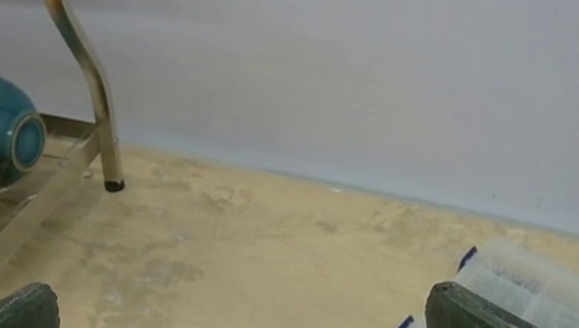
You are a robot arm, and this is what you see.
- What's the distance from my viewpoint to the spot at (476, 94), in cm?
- Roughly 69.1 centimeters.
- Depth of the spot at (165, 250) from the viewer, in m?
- It's roughly 0.648 meters from the lens.
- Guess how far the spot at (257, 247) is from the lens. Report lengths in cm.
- I'd estimate 65.9 centimeters.
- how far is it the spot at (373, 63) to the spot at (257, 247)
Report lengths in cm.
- roughly 23.3 centimeters
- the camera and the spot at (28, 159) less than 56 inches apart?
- yes
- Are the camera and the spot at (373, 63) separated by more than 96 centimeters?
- no
